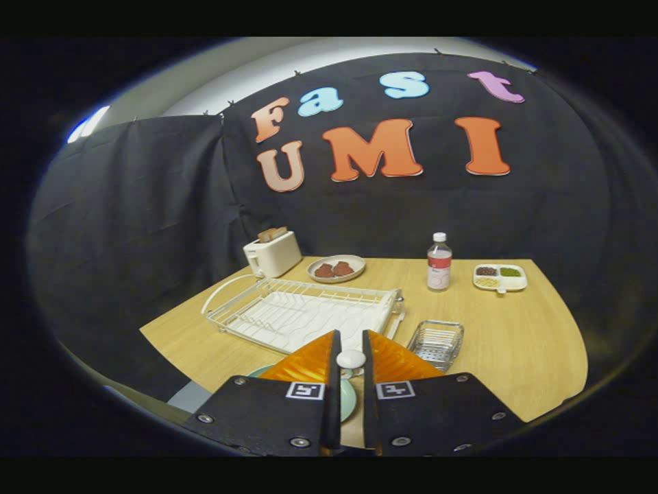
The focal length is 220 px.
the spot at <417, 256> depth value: 77.6 centimetres
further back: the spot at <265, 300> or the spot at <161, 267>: The spot at <161, 267>
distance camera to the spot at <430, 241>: 72.8 centimetres
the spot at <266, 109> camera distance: 81.9 centimetres
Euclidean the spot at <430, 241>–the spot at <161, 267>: 122.1 centimetres
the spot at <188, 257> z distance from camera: 102.6 centimetres
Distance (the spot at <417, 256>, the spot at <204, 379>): 78.4 centimetres
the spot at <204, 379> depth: 33.5 centimetres
